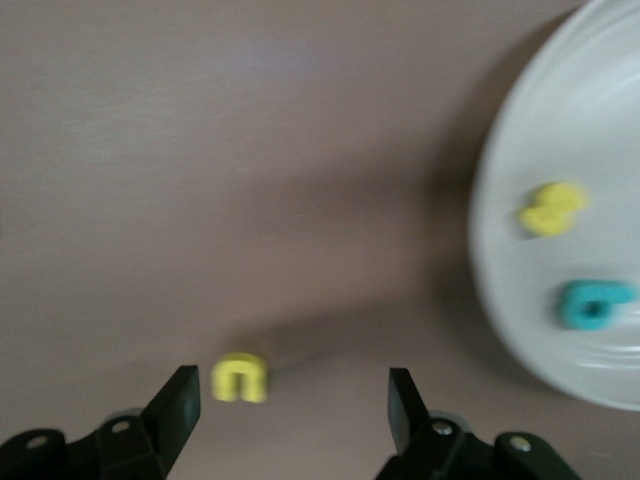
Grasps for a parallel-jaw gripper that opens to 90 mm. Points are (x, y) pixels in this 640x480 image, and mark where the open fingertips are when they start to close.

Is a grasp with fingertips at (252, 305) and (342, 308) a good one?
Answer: No

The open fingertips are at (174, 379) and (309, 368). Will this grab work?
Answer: Yes

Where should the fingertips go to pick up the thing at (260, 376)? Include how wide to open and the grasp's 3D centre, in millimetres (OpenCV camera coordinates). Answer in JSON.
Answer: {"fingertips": [[199, 375], [284, 374]], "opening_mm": 45, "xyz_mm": [-42, 69, 201]}

